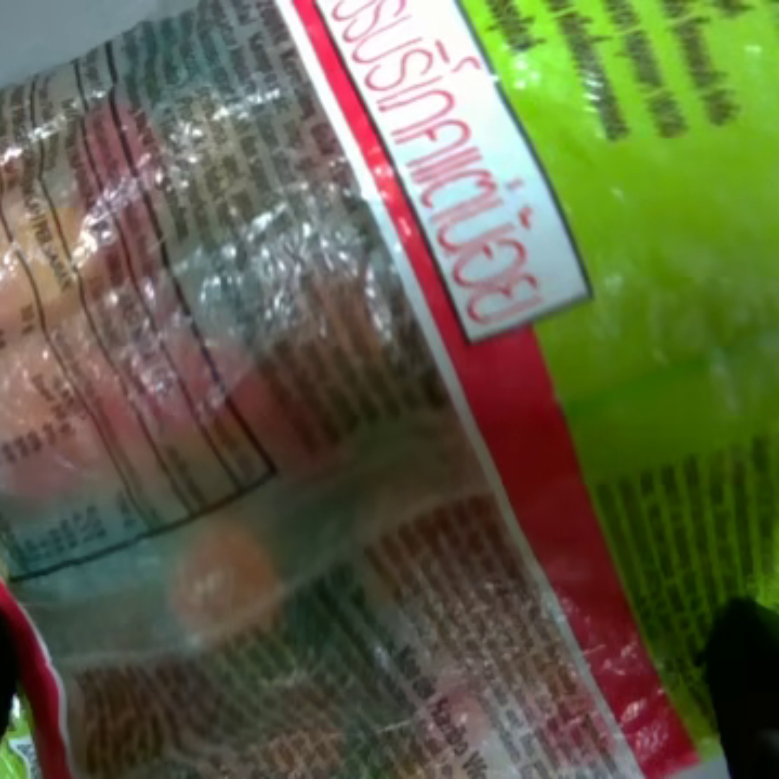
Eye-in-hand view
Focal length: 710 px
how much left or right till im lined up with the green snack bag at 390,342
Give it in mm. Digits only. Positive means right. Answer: 4
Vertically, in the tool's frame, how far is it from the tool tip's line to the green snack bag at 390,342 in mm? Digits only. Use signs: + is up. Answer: 42
